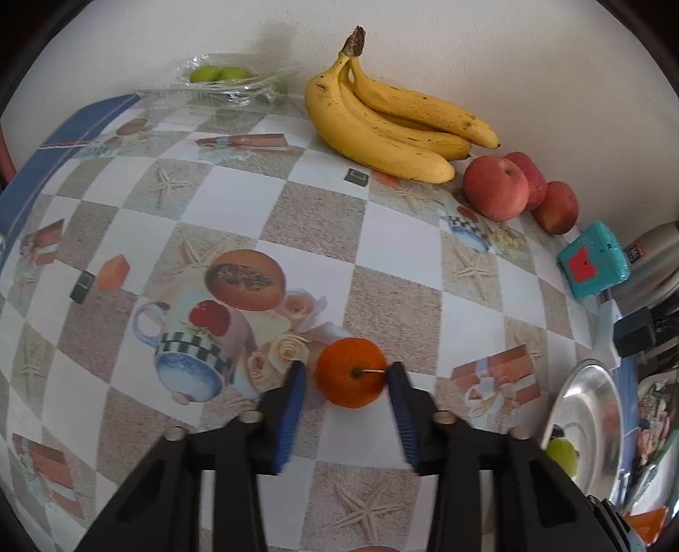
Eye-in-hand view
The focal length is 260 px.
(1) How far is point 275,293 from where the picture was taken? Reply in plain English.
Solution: Looks like 15.1 centimeters.
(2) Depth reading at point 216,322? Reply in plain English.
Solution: Its depth is about 13.6 centimeters.
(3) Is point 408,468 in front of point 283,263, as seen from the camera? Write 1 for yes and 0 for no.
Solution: 1
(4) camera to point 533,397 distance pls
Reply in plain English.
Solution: 16.4 centimeters, roughly.
